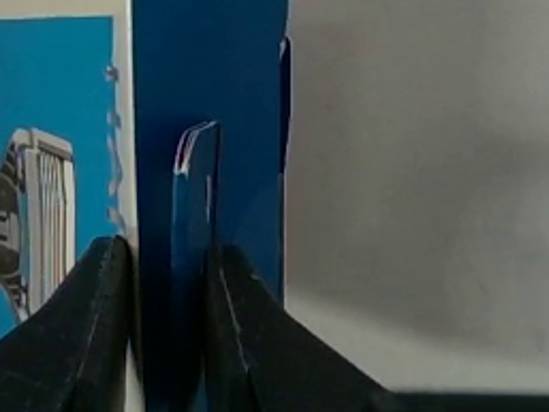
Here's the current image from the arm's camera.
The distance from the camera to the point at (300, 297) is 25 cm.
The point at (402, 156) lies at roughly 22 cm from the camera.
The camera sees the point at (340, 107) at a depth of 23 cm.
